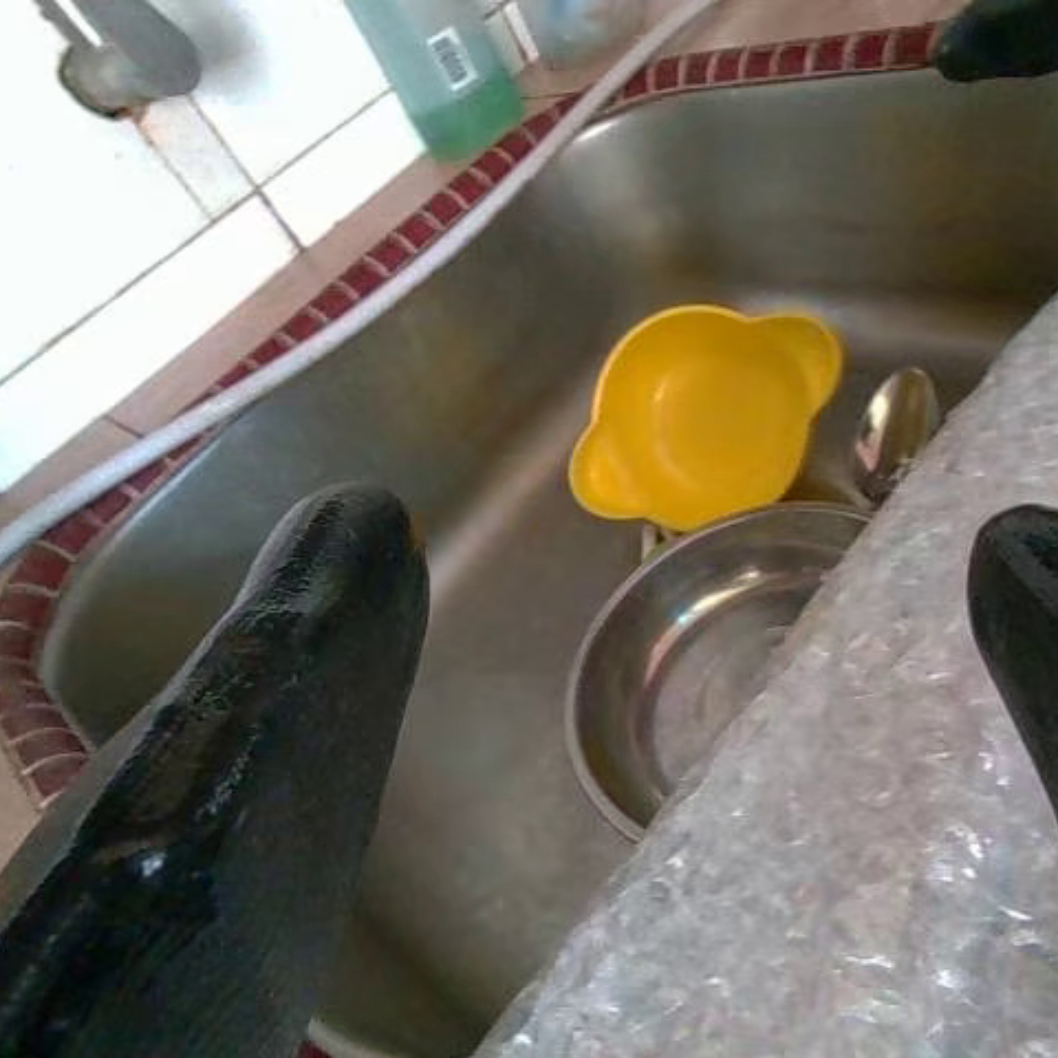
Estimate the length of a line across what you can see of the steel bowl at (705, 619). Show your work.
True size ≈ 15.2 cm
Endpoints: (577, 775), (801, 503)
Size in pixels = √((801 − 577)² + (775 − 503)²) = 352 px
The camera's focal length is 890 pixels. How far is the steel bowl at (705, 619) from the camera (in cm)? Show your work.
Depth = focal length × true size / size in pixels = 890 × 15.2 / 352 = 38.4 cm
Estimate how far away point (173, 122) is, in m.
0.422
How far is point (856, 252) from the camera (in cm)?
46.3
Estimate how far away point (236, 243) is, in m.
0.455
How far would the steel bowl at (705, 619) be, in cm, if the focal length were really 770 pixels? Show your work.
Depth = focal length × true size / size in pixels = 770 × 15.2 / 352 = 33.2 cm
